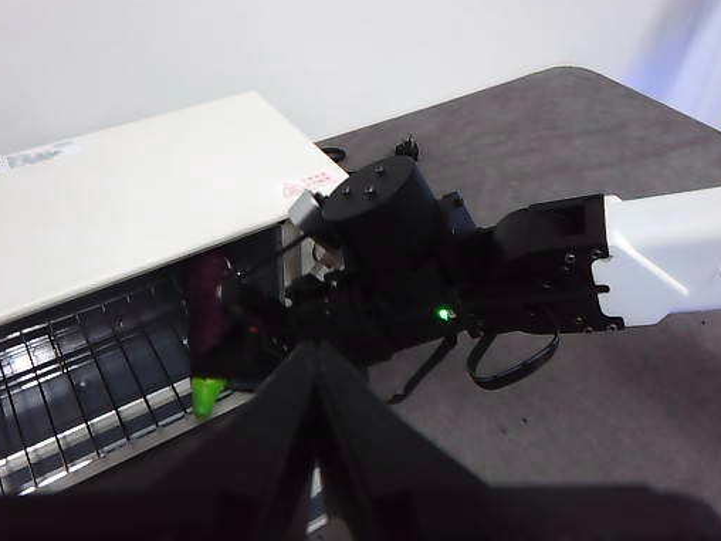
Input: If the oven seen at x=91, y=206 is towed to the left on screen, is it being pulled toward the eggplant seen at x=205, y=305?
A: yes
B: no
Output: B
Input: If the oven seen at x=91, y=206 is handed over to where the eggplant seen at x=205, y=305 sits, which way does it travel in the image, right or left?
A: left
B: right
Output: B
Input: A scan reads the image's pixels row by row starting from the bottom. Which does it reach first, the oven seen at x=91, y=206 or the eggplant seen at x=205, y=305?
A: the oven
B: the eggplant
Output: B
